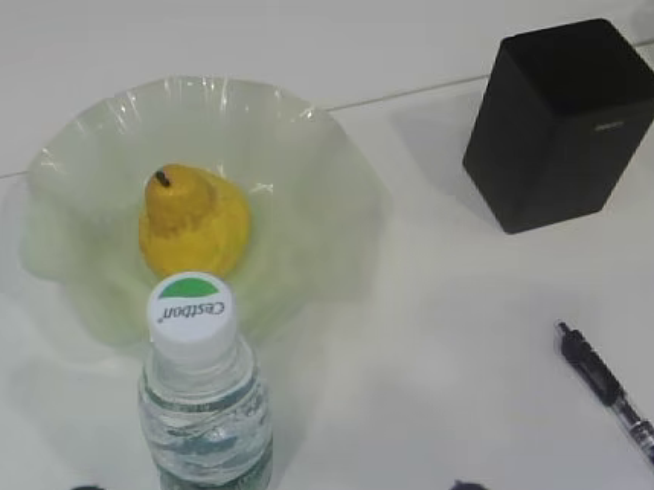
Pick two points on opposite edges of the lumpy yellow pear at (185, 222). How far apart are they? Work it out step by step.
Physical size ~ 6.8 cm
Edges: (139, 222), (250, 222)
Apparent size = 250 - 139 = 111 px
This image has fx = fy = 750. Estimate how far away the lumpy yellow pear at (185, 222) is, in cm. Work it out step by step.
Depth = focal length * physical size / apparent size = 750 * 6.8 / 111 = 45.9 cm
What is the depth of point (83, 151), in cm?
48.3
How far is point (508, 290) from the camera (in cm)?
48.4
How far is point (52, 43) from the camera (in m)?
0.611
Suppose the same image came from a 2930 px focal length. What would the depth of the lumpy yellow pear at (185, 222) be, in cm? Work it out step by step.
Depth = focal length * physical size / apparent size = 2930 * 6.8 / 111 = 179.5 cm
